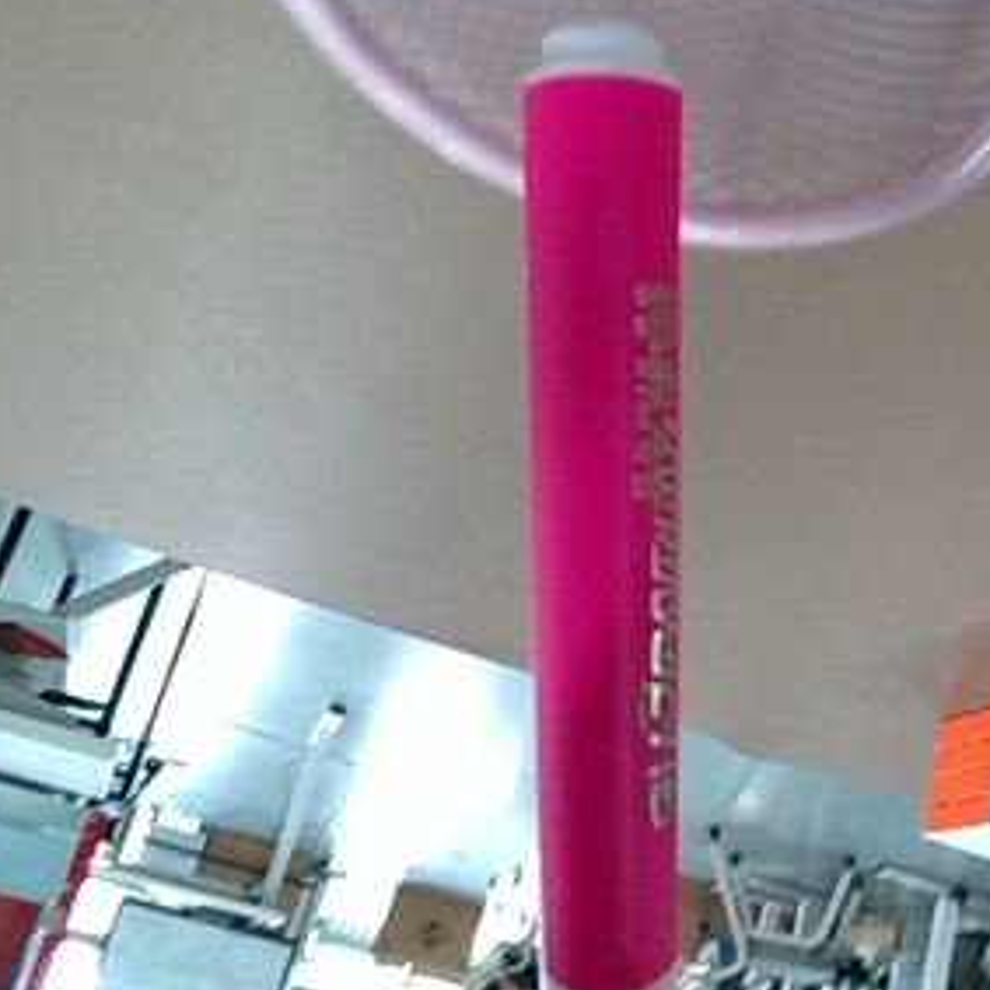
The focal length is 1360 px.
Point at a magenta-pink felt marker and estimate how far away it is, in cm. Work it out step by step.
Position in the image: (606, 610)
Opposite edges: (536, 662), (676, 662)
Size in the image = 676 - 536 = 140 px
Physical size ≈ 1.4 cm
Distance = focal length × physical size / size in the image = 1360 × 1.4 / 140 = 13.6 cm
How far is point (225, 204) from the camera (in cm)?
38.2
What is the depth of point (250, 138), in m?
0.349
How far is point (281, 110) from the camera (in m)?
0.335
